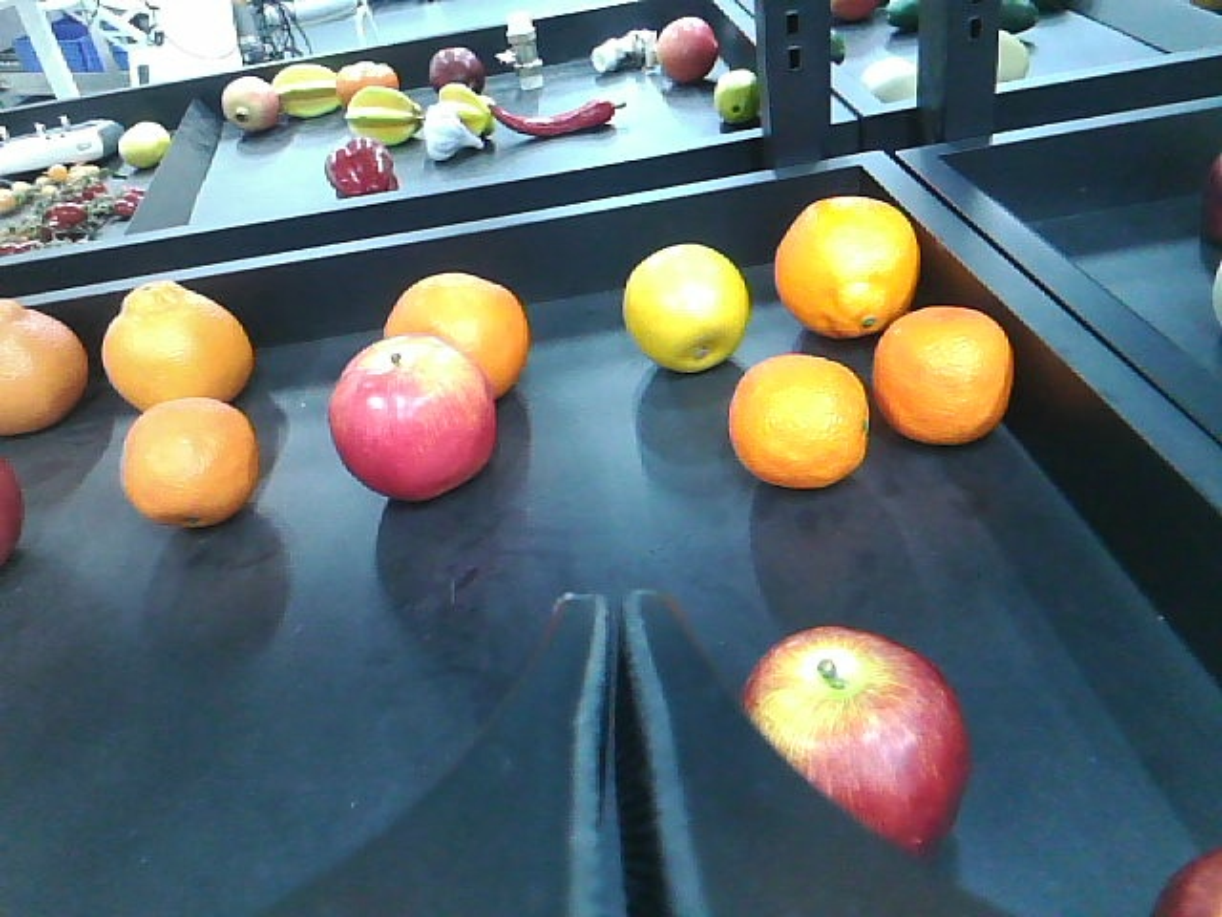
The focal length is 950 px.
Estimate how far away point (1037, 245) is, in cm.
58.5
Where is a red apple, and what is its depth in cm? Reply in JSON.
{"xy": [854, 707], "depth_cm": 30.8}
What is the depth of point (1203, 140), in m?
0.735
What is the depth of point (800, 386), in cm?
49.4
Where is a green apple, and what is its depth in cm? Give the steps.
Location: (146, 142)
Endpoints: (126, 162), (162, 126)
Size in the image = √((162 − 126)² + (162 − 126)²) = 51 px
Physical size ≈ 7.0 cm
Distance from the camera = focal length × physical size / size in the image = 950 × 7.0 / 51 = 130.4 cm
